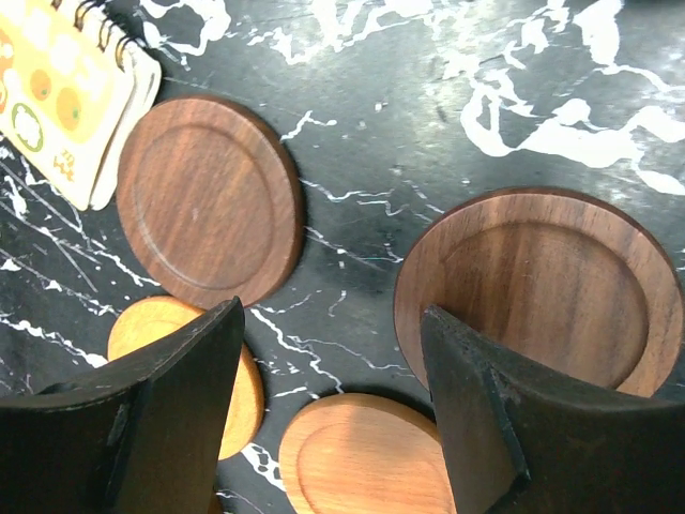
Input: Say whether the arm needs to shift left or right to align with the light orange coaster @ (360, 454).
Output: Right
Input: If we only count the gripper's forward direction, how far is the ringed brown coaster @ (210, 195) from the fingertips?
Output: 4.7 centimeters
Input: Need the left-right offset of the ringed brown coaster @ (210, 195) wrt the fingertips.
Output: 4.9 centimeters to the left
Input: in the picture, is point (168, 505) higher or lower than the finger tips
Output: Lower
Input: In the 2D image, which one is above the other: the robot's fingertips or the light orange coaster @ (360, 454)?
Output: The robot's fingertips
